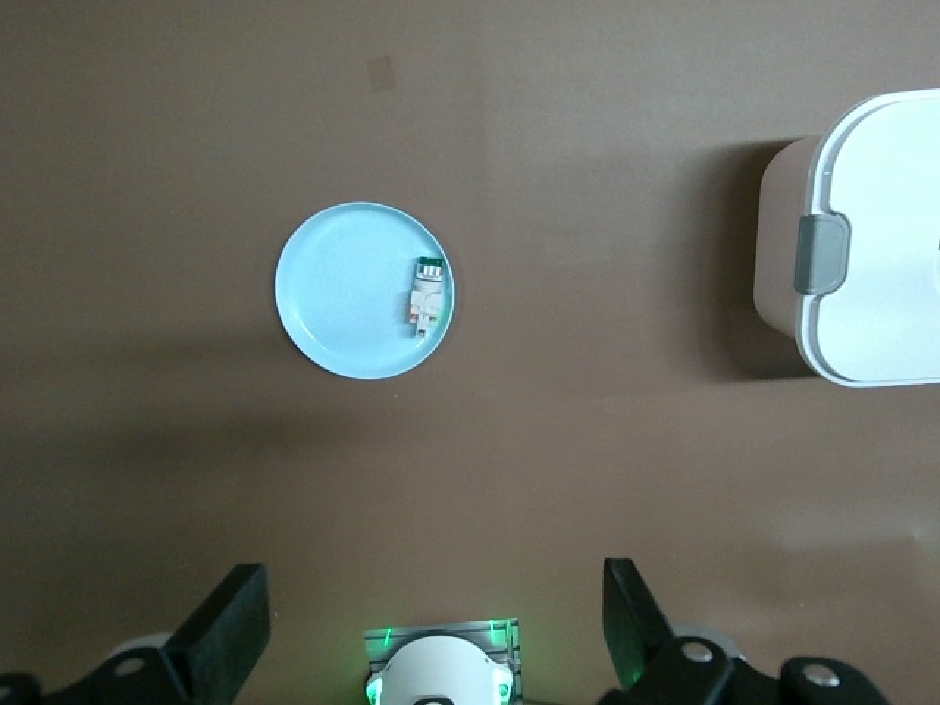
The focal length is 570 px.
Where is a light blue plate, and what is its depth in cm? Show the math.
Location: (344, 278)
Edges: (275, 290), (454, 290)
Apparent size = 454 - 275 = 179 px
Actual size ≈ 18.5 cm
Depth = focal length * actual size / apparent size = 570 * 18.5 / 179 = 58.9 cm
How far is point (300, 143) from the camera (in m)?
0.562
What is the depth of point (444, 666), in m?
0.689
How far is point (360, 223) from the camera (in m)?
0.582
